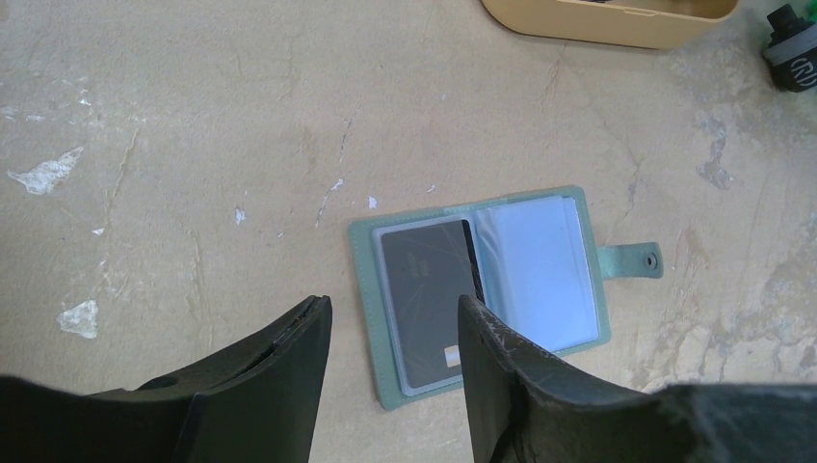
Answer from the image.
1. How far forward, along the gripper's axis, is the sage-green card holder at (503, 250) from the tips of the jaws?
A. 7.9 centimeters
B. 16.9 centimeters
A. 7.9 centimeters
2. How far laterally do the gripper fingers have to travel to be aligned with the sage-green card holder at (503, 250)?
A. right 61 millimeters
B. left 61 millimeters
A. right 61 millimeters
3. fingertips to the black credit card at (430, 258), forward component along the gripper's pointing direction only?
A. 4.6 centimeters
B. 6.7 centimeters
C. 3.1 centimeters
B. 6.7 centimeters
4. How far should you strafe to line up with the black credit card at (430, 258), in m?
right 0.016 meters
